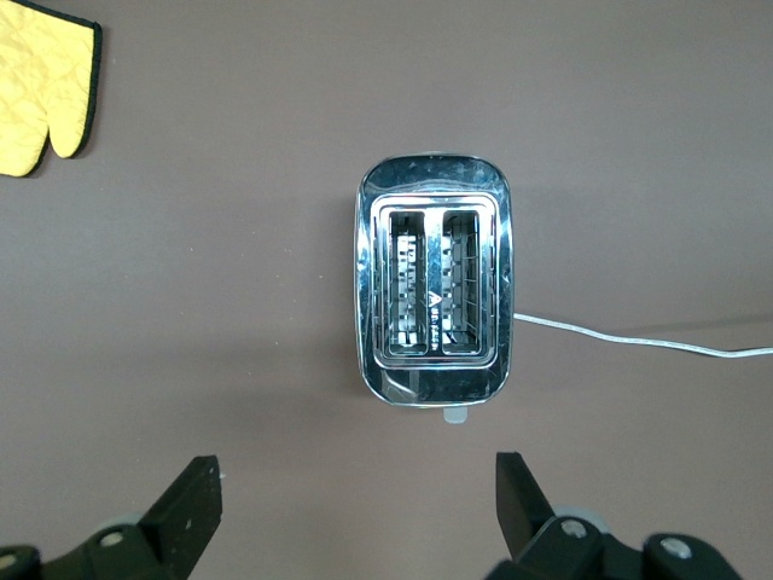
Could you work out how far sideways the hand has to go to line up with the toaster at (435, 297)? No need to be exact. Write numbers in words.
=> right: six centimetres
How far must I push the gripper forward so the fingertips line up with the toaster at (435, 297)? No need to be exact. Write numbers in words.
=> thirty centimetres
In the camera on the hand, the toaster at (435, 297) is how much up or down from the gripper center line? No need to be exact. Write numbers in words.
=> up: two centimetres
